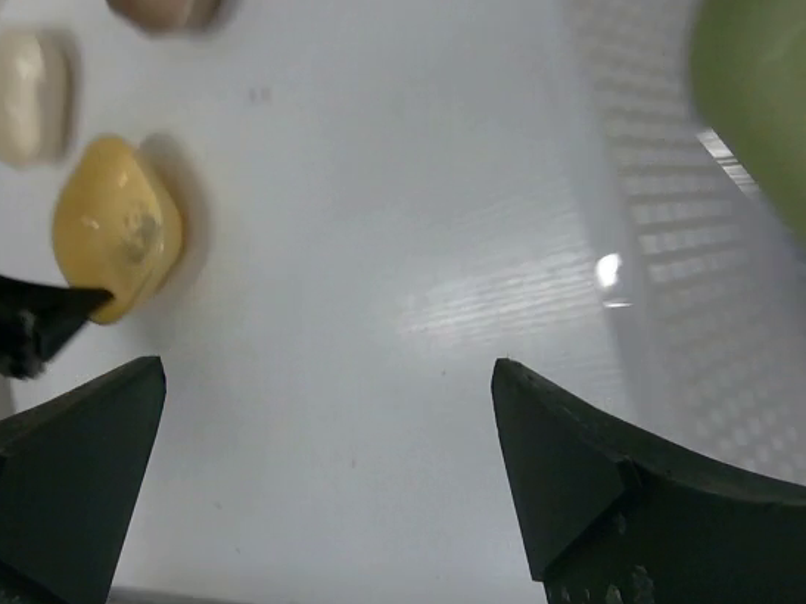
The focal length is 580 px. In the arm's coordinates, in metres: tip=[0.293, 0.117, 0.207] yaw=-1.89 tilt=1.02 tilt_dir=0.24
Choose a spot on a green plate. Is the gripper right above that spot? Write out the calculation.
Green plate: pixel (762, 81)
Where the gripper would land: (584, 321)
Gap right in the image ≈ 0.074 m
Gap up in the image ≈ 0.097 m
Image right, in the arm's axes = (cos(yaw), sin(yaw)) = (cos(-1.89), sin(-1.89)) = (-0.314, -0.949)
Image up, in the arm's axes = (-sin(yaw), cos(yaw)) = (0.949, -0.314)
Move = gap right * image right + gap up * image up = 0.074 * (-0.314, -0.949) + 0.097 * (0.949, -0.314) = (0.069, -0.101) m
Goal = tip + move = (0.293, 0.117) + (0.069, -0.101) = (0.362, 0.016) m
Distance to move = sqrt(0.069^2 + (-0.101)^2) = 0.122 m
Lined up (within 0.02 m)? 0.122 >= 0.02, so no
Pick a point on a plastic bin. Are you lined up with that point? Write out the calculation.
Plastic bin: pixel (688, 246)
Where the gripper would land: (584, 321)
Gap right in the image ≈ 0.046 m
Gap up in the image ≈ 0.037 m
Image right, in the arm's axes = (cos(yaw), sin(yaw)) = (cos(-1.89), sin(-1.89)) = (-0.314, -0.949)
Image up, in the arm's axes = (-sin(yaw), cos(yaw)) = (0.949, -0.314)
Move = gap right * image right + gap up * image up = 0.046 * (-0.314, -0.949) + 0.037 * (0.949, -0.314) = (0.021, -0.055) m
Goal = tip + move = (0.293, 0.117) + (0.021, -0.055) = (0.314, 0.062) m
Distance to move = sqrt(0.021^2 + (-0.055)^2) = 0.059 m
Lined up (within 0.02 m)? 0.059 >= 0.02, so no
